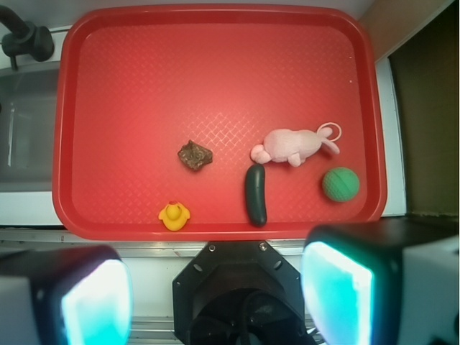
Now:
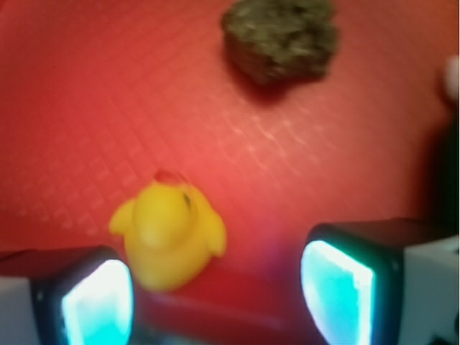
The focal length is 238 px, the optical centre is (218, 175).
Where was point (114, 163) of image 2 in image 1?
[151, 199]
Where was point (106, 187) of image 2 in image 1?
[150, 207]
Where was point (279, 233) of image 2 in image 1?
[205, 211]
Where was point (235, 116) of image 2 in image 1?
[186, 178]
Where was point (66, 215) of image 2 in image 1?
[139, 219]
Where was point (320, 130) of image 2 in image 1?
[213, 178]
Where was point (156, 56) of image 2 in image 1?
[157, 162]
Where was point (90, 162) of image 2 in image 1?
[143, 200]
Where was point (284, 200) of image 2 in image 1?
[205, 201]
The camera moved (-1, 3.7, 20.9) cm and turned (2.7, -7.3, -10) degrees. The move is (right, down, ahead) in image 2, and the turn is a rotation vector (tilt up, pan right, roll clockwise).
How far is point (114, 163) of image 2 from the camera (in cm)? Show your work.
Same point in image 1: (151, 199)
Lens distortion: small
With the camera's turn undone = (151, 199) rotated by (-2.7, 7.3, 10) degrees = (178, 200)
Disparity in x = 178 − 114 = 64 px
Pixels from centre = 178 − 218 = -40 px
Depth = (focal length × move right − pixels from centre × move ahead) / disparity = (238 × (-1) − (-40) × 20.9) / 64 = (-238 − (-836)) / 64 = 598 / 64 = 9.3 cm
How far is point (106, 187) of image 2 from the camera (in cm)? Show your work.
Same point in image 1: (150, 207)
Lens distortion: small
With the camera's turn undone = (150, 207) rotated by (-2.7, 7.3, 10) degrees = (176, 208)
Disparity in x = 176 − 106 = 70 px
Pixels from centre = 176 − 218 = -42 px
Depth = (focal length × move right − pixels from centre × move ahead) / disparity = (238 × (-1) − (-42) × 20.9) / 70 = (-238 − (-877.8)) / 70 = 639.8 / 70 = 9.1 cm
